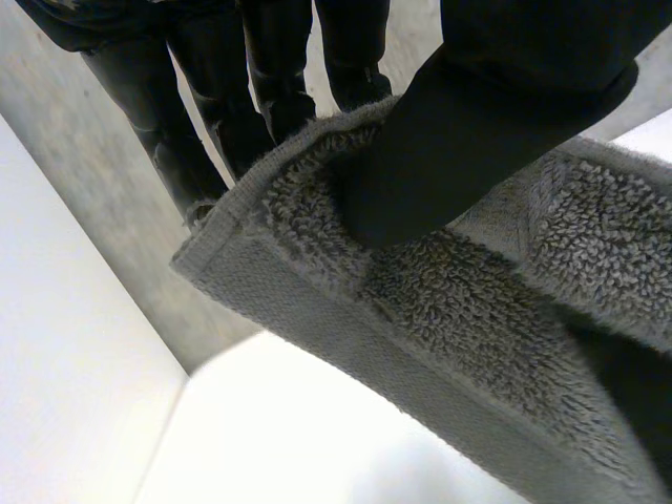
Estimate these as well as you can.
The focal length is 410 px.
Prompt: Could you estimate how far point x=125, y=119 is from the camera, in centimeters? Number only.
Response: 63.3

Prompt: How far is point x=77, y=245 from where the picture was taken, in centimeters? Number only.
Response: 62.3

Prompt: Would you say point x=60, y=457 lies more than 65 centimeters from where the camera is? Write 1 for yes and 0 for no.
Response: 0

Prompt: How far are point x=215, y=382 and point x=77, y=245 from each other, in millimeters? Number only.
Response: 299

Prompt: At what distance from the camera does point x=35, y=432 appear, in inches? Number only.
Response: 15.7

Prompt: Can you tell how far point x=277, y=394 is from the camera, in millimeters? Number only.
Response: 539

